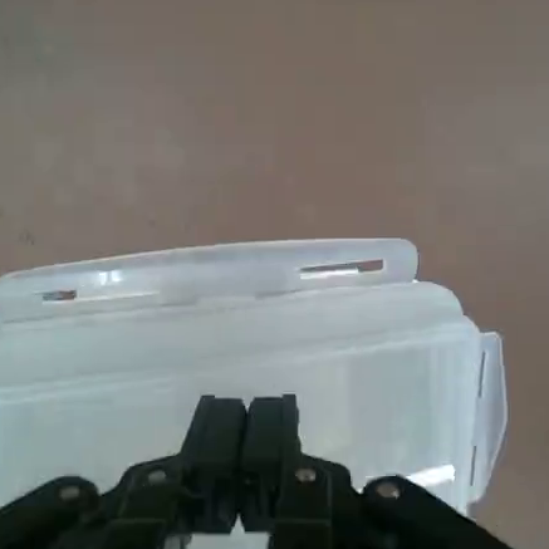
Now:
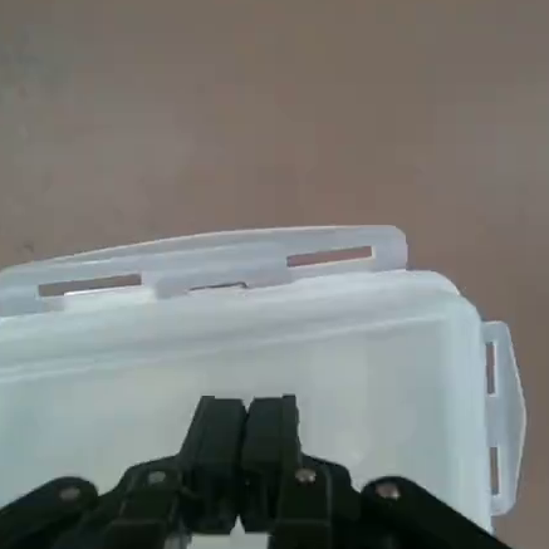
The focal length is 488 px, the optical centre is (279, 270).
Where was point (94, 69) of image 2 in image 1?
[98, 71]
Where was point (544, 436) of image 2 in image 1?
[508, 429]
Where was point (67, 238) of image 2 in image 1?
[67, 232]
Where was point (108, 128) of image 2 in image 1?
[110, 128]
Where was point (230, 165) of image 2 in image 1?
[225, 167]
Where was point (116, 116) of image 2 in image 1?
[117, 117]
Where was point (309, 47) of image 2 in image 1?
[303, 58]
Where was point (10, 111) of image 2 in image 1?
[15, 108]
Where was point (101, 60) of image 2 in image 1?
[104, 63]
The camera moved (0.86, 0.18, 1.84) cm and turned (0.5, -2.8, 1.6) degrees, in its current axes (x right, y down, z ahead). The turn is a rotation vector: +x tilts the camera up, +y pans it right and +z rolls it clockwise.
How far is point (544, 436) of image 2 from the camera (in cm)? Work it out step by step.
Match in image 1: (508, 429)
Lens distortion: small
Without the rotation = (508, 429) rotated by (-0.5, 2.8, -1.6) degrees = (543, 431)
Disparity in y = 431 - 436 = -5 px, too small to triangulate
Depth ≈ 37.3 cm
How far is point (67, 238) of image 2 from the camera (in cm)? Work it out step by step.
Match in image 1: (67, 232)
Lens distortion: small
Without the rotation = (67, 232) rotated by (-0.5, 2.8, -1.6) degrees = (94, 242)
Disparity in x = 94 - 67 = 27 px
Pixels from centre = 94 - 279 = -185 px
Depth = (focal length × move right - pixels from centre × move ahead) / disparity = (488 × 0.86 - (-185) × 1.84) / 27 = (419.68 - (-340.4)) / 27 = 760.08 / 27 = 28.2 cm
